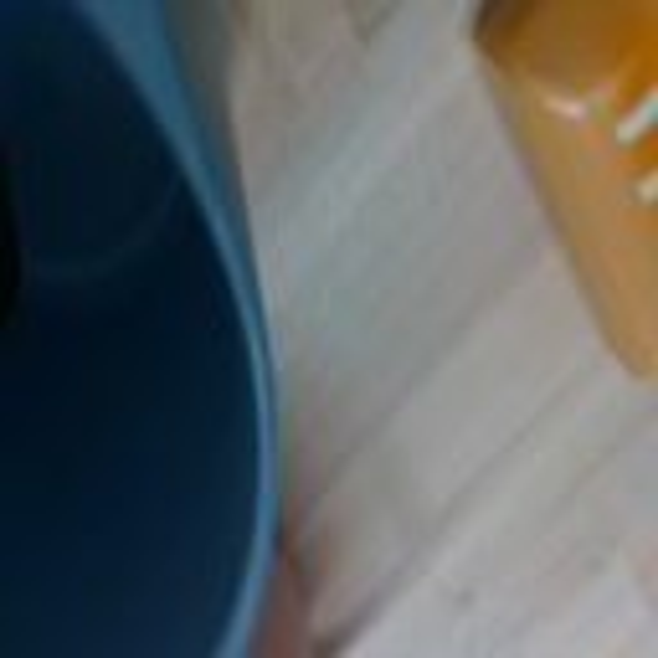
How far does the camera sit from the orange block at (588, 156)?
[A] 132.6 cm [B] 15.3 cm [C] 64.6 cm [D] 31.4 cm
B
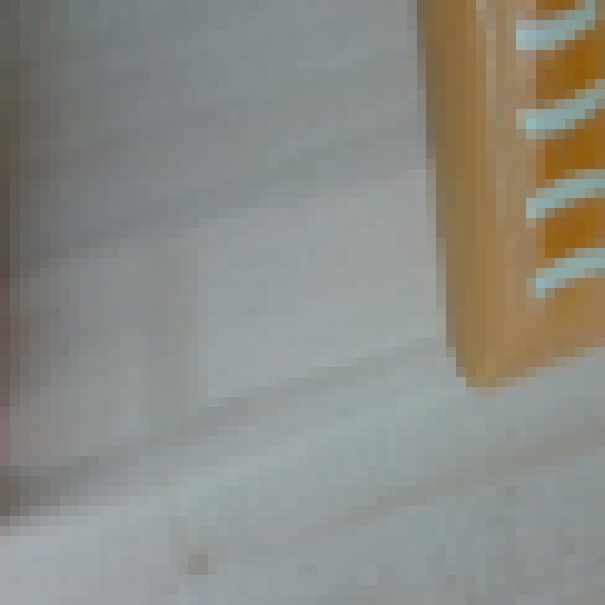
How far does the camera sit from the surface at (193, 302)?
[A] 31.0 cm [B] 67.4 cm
A
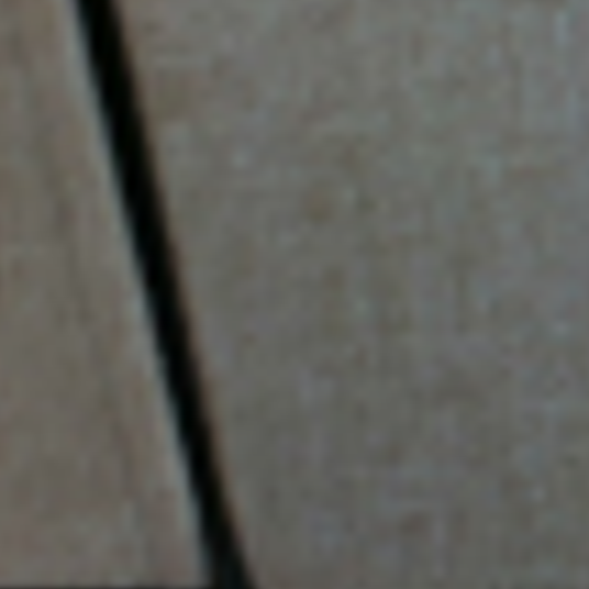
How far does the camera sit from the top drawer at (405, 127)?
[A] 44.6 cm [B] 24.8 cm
B
